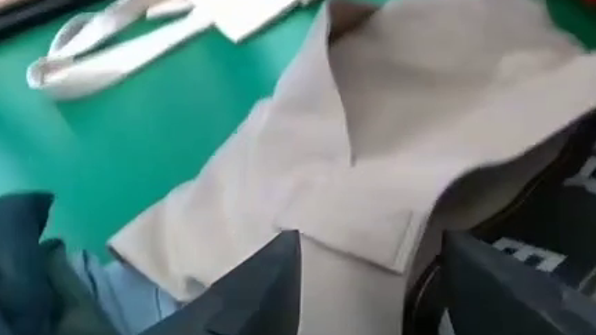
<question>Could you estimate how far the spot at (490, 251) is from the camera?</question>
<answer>3.4 inches</answer>
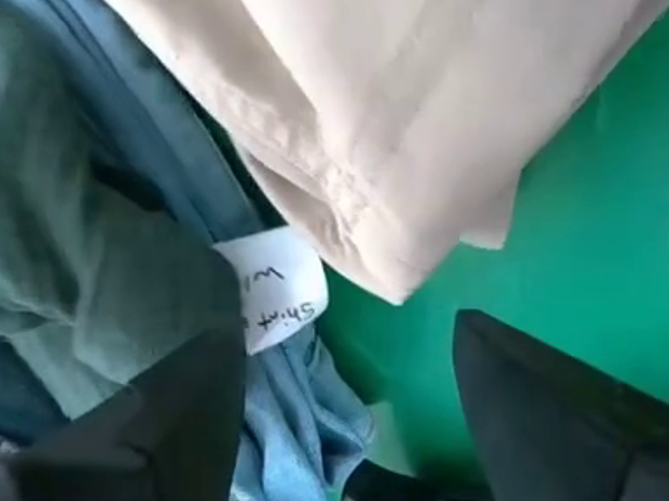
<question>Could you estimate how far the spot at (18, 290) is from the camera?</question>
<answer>5.3 inches</answer>
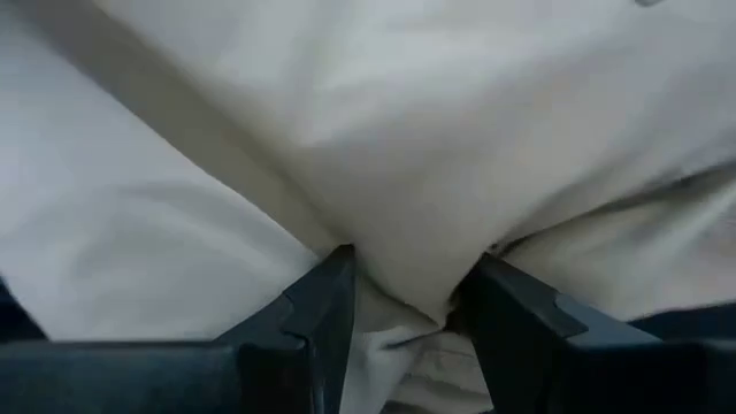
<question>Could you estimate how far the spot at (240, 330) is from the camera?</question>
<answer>2.4 inches</answer>
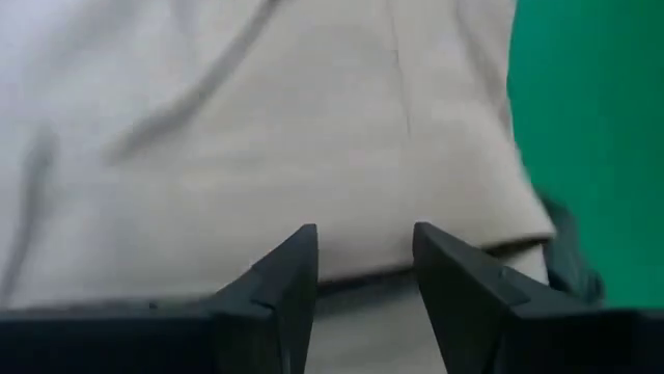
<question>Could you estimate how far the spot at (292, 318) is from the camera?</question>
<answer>2.6 inches</answer>
